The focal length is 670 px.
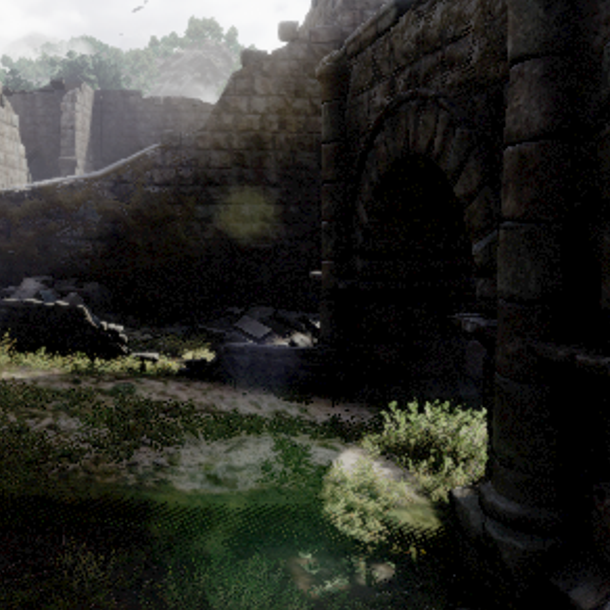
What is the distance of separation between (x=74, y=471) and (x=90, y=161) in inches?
1131

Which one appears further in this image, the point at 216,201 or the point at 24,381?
the point at 216,201

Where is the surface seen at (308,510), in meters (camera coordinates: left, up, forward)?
(-0.01, -1.88, 6.24)

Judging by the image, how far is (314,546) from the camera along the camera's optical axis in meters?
6.24

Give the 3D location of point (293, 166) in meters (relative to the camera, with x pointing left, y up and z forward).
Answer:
(0.31, 3.27, 15.54)

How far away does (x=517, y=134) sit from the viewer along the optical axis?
17.7 ft

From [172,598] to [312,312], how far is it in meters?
11.2

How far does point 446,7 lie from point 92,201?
397 inches

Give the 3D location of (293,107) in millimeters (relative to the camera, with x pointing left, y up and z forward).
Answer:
(308, 4591, 15335)

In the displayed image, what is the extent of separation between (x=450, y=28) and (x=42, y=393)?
242 inches

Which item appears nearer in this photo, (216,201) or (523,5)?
(523,5)

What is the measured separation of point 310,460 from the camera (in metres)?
7.08

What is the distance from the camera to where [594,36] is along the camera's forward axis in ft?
16.0

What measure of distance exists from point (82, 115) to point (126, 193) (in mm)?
17503

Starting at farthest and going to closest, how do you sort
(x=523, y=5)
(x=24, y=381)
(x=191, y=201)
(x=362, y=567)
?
(x=191, y=201) → (x=24, y=381) → (x=362, y=567) → (x=523, y=5)

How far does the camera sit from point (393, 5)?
834 cm

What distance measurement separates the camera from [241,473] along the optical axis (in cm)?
668

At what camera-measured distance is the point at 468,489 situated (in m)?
6.84

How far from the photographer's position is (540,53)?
205 inches

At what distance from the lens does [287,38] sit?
15061mm

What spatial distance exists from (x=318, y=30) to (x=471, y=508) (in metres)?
12.2

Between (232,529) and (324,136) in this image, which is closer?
(232,529)

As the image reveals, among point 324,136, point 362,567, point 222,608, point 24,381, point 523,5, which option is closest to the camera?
point 222,608
